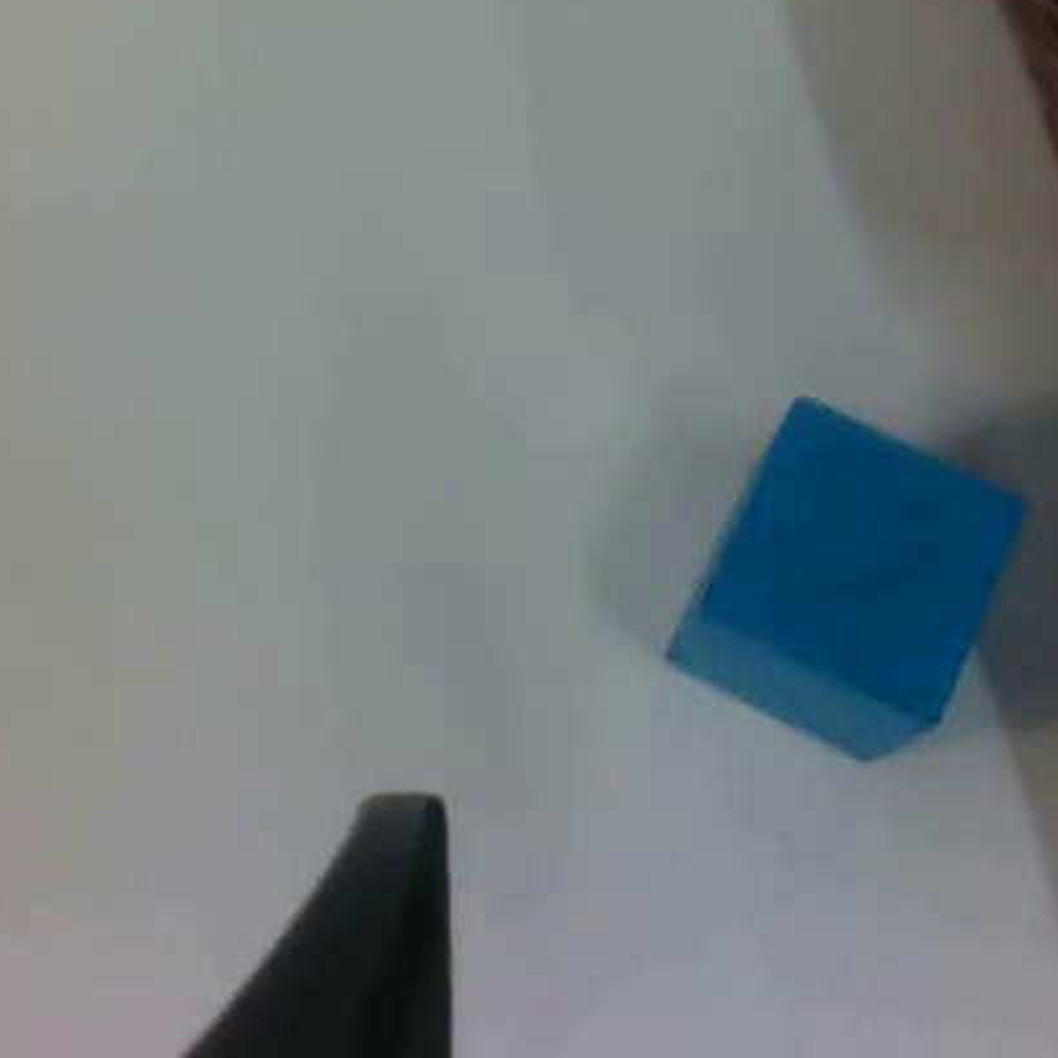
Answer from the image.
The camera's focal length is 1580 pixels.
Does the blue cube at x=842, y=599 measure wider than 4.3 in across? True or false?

false

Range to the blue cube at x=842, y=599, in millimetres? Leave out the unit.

294

